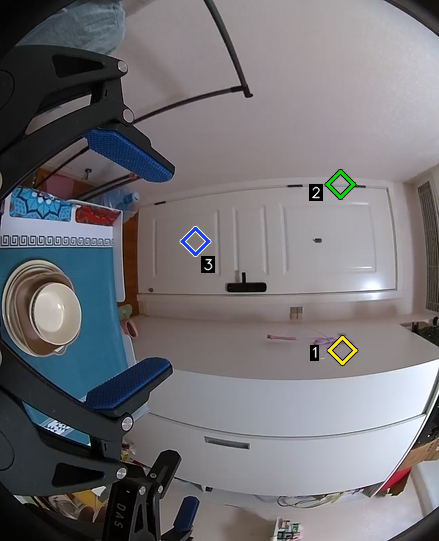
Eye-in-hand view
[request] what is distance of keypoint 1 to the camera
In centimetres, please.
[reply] 70.2
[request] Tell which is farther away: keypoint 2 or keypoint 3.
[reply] keypoint 3
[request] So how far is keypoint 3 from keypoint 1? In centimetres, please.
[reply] 97.5
